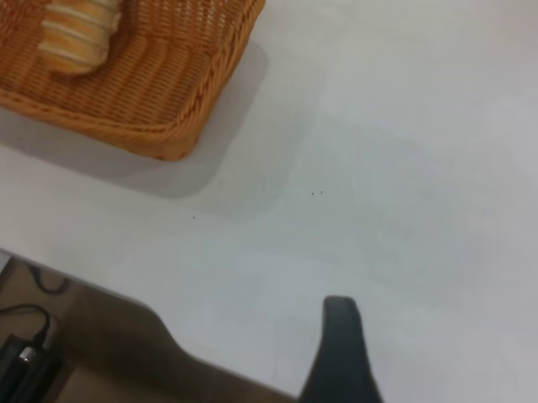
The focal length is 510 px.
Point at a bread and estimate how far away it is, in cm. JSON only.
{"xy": [79, 27], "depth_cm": 46.9}
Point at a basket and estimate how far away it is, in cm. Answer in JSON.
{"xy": [146, 104], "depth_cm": 48.3}
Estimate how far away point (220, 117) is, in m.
0.495
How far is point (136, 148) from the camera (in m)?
0.414
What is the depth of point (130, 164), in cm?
47.0
